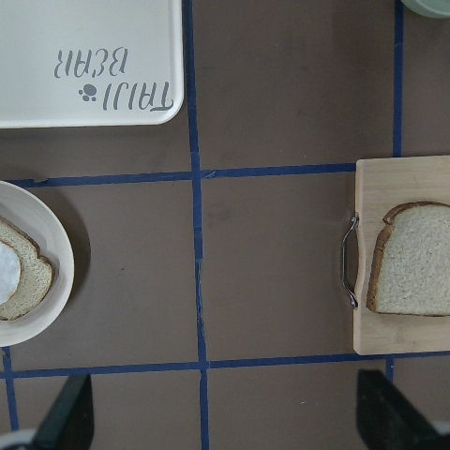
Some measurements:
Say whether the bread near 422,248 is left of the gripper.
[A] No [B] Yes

A

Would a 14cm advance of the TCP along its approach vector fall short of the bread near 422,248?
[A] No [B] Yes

B

